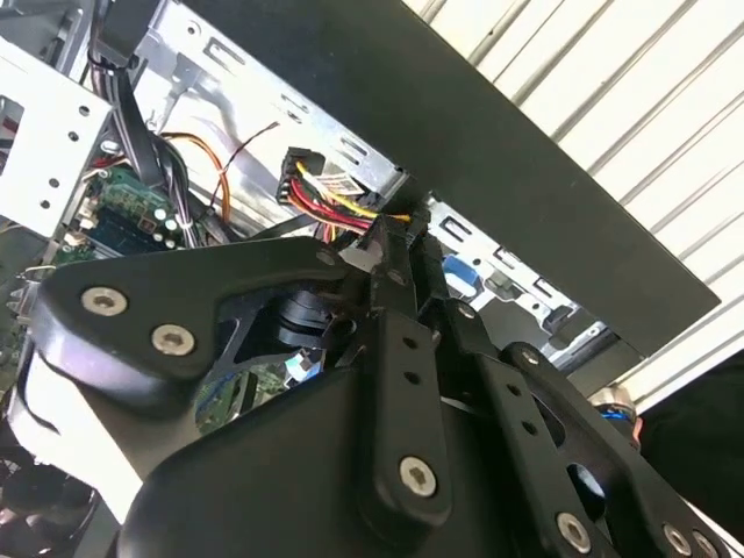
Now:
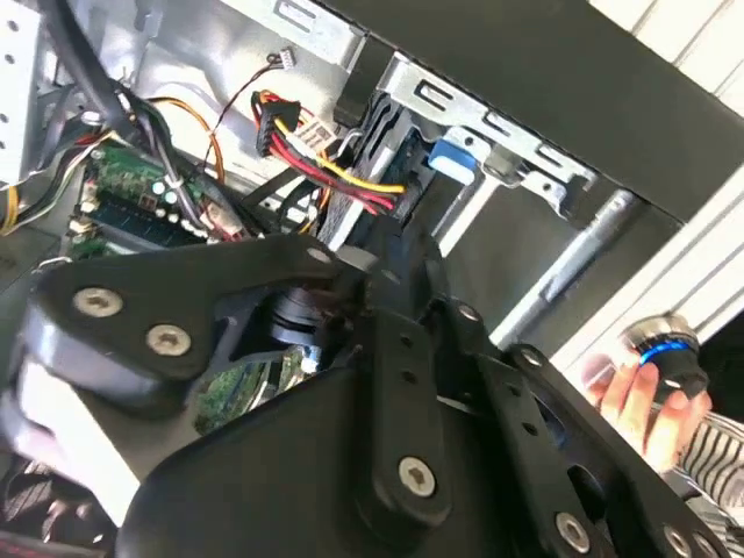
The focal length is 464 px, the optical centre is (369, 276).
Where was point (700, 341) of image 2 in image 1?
[638, 412]
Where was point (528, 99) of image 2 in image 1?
[535, 246]
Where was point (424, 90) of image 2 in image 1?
[449, 224]
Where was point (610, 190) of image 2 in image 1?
[589, 319]
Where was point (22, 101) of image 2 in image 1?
[79, 167]
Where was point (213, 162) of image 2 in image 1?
[220, 198]
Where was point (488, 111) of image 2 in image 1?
[499, 248]
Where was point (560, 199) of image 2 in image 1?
[545, 316]
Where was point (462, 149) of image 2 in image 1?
[468, 266]
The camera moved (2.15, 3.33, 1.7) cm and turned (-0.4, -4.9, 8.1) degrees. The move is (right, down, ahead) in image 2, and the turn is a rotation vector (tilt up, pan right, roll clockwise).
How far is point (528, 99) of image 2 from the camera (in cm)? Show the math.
Same point in image 1: (535, 246)
Lens distortion: small
Without the rotation = (535, 246) rotated by (0.4, 4.9, -8.1) degrees = (575, 215)
Disparity in y = 215 − 99 = 116 px
Pixels from centre = 215 − 276 = -61 px
Depth = (focal length × move down − pixels from centre × move ahead) ÷ disparity = (464 × 3.33 − (-61) × 1.7) ÷ 116 = (1545.12 − (-103.7)) ÷ 116 = 1648.82 ÷ 116 = 14.2 cm
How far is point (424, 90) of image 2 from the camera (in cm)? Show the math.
Same point in image 1: (449, 224)
Lens distortion: small
Without the rotation = (449, 224) rotated by (0.4, 4.9, -8.1) degrees = (482, 206)
Disparity in y = 206 − 90 = 116 px
Pixels from centre = 206 − 276 = -70 px
Depth = (focal length × move down − pixels from centre × move ahead) ÷ disparity = (464 × 3.33 − (-70) × 1.7) ÷ 116 = (1545.12 − (-119)) ÷ 116 = 1664.12 ÷ 116 = 14.3 cm
